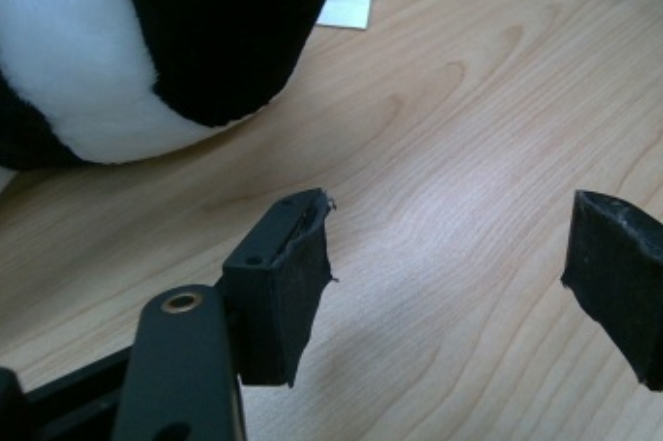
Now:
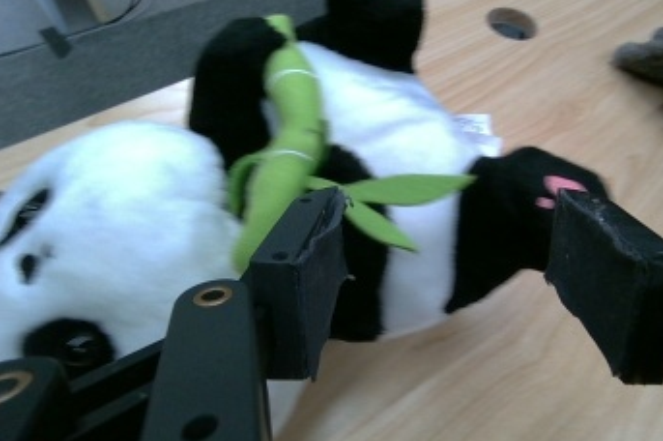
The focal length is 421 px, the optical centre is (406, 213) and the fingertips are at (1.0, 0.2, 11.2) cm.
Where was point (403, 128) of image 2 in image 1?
out of view
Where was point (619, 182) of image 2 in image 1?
[529, 32]
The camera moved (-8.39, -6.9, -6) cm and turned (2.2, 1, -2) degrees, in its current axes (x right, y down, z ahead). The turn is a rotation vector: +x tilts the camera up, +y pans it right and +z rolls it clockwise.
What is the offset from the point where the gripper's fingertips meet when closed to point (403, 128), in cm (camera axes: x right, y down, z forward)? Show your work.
Match in image 1: out of view, so can't triangulate
Depth: about 16.1 cm
Right of the camera = (x - centre x) * depth / focal length = (403 - 406) * 16.1 / 421 = -0.1 cm
Down from the camera = (y - centre y) * depth / focal length = (128 - 213) * 16.1 / 421 = -3.3 cm
From the fingertips = (right, down, depth) - fingertips = (-0.1, -3.3, 16.1) - (1.0, 0.2, 11.2) = (-1.1, -3.5, 4.9) cm
Would closing now pinch that exact spot? no
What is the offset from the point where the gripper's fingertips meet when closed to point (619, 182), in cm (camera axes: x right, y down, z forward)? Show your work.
Match in image 1: (529, 32)
Lens distortion: small
Without the rotation = (529, 32) rotated by (-2.2, -1, 2) degrees = (525, 56)
Disparity in y = 56 - 182 = -126 px
Pixels from centre = 56 - 213 = -157 px
Depth = (focal length * move down - pixels from centre * move ahead) / disparity = (421 * (-6.9) - (-157) * (-6)) / (-126) = (-2904.9 - 942) / (-126) = -3846.9 / (-126) = 30.5 cm
Right of the camera: about 15.6 cm
Down from the camera: about -2.2 cm
From the fingertips = (right, down, depth) - fingertips = (15.6, -2.2, 30.5) - (1.0, 0.2, 11.2) = (14.6, -2.4, 19.3) cm
Would closing now pinch that exact spot? no
